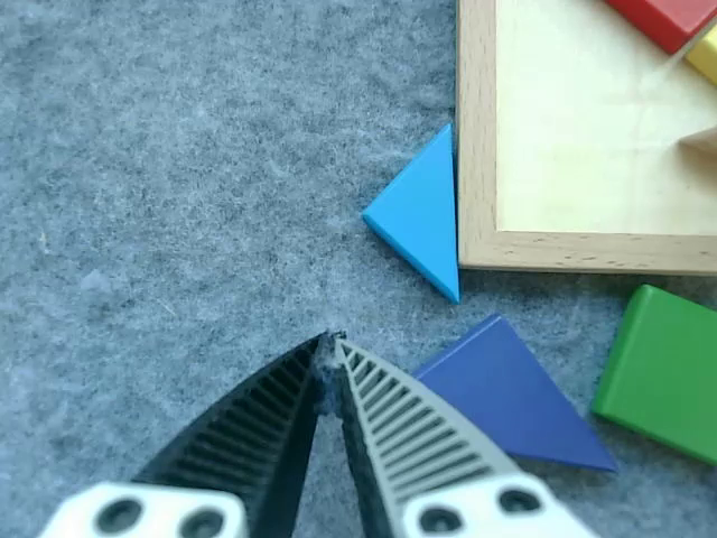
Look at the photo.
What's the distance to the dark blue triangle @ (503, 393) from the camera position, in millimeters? The depth is 119 mm.
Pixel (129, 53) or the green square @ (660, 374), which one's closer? The green square @ (660, 374), by the look of it.
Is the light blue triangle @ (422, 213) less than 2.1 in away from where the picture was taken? no
